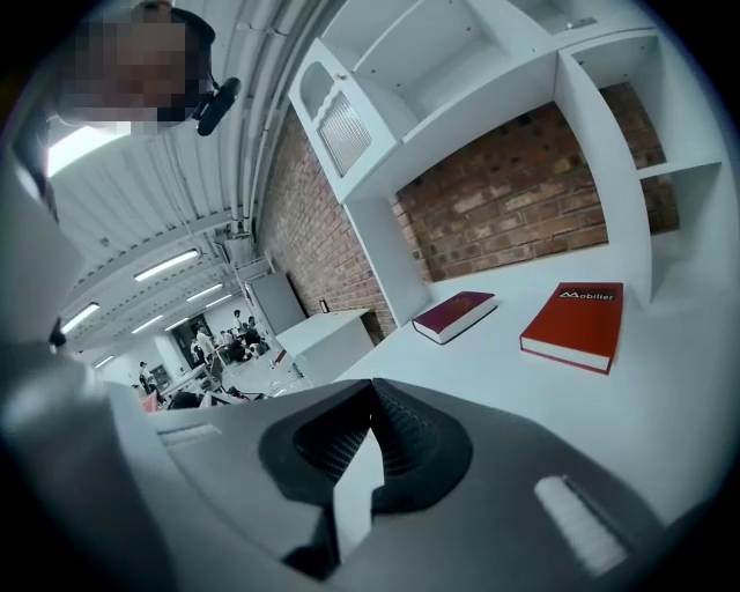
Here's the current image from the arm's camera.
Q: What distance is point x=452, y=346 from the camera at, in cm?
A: Roughly 40 cm from the viewpoint.
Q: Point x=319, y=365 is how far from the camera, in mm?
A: Depth: 957 mm.
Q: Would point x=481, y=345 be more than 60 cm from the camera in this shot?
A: no
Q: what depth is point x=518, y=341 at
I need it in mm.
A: Around 292 mm.
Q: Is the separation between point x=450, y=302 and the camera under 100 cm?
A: yes
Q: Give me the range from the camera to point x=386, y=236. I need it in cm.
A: Close to 65 cm.
